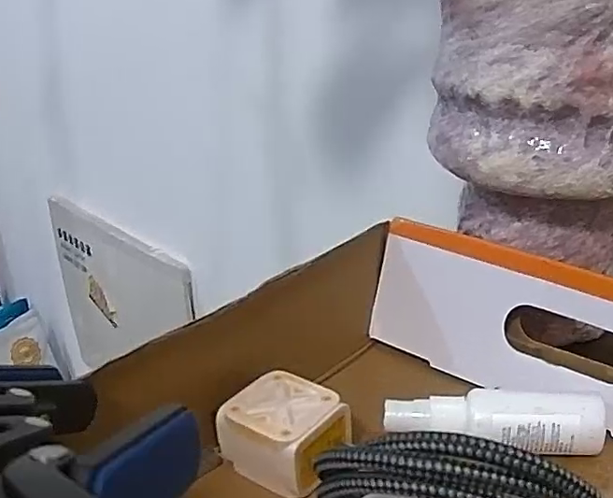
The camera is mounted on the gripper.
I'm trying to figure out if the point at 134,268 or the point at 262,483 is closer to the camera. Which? point at 262,483
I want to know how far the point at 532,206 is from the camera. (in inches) 13.7
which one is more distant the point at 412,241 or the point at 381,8 point at 381,8
